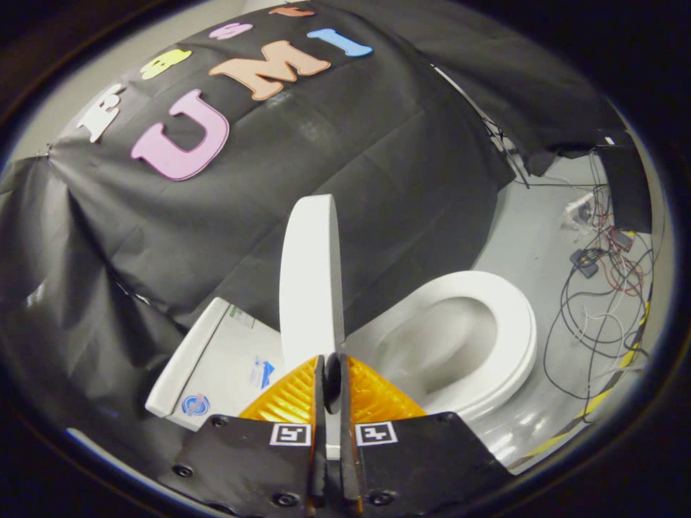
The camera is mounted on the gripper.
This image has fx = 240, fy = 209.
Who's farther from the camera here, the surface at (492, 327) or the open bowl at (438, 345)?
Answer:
The open bowl at (438, 345).
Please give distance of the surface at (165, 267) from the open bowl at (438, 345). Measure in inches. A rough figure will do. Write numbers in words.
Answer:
Thirty inches.
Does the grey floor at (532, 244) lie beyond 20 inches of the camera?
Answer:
Yes.
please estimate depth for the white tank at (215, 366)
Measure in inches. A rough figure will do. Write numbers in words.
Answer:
Twelve inches.
